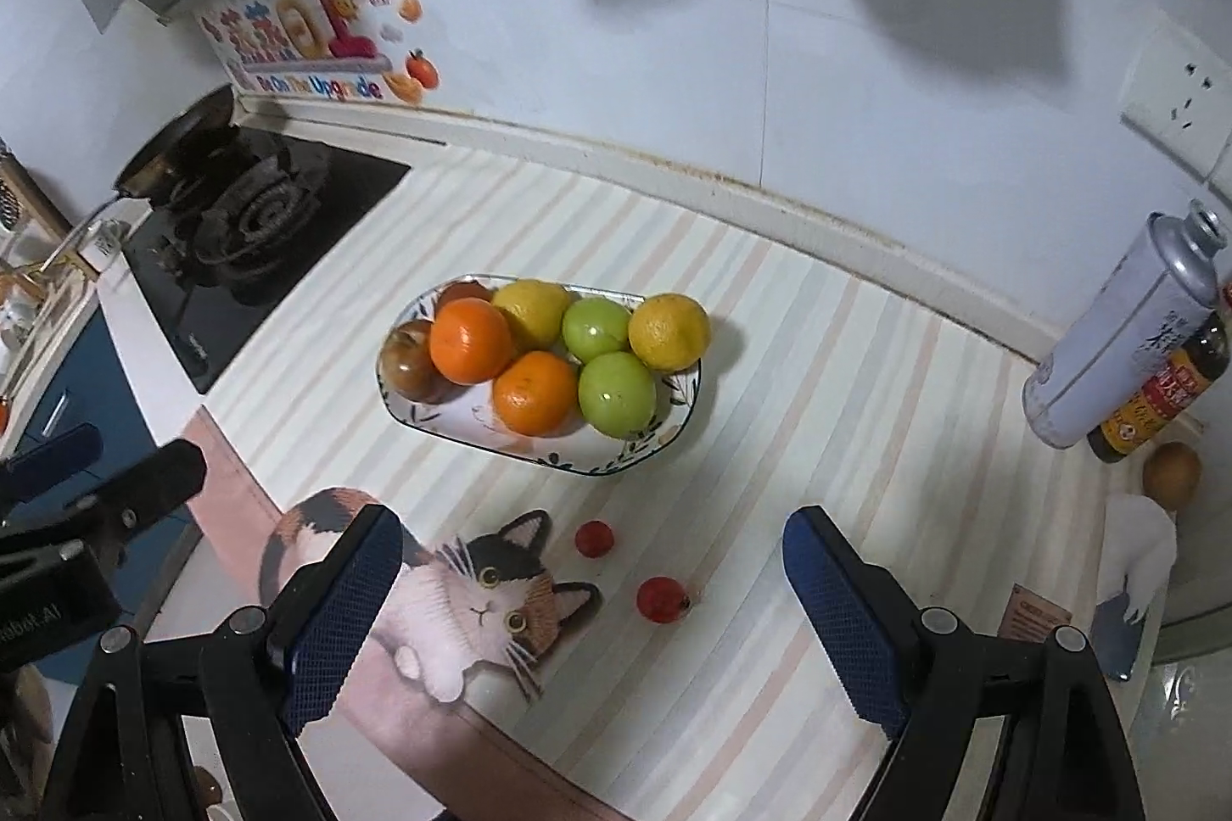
To grasp the orange @ 534,393, what opening width is needed? No need to be exact.
6 centimeters

Distance, the patterned oval plate @ 464,417 to the orange @ 534,393? No need to be exact.
8 centimeters

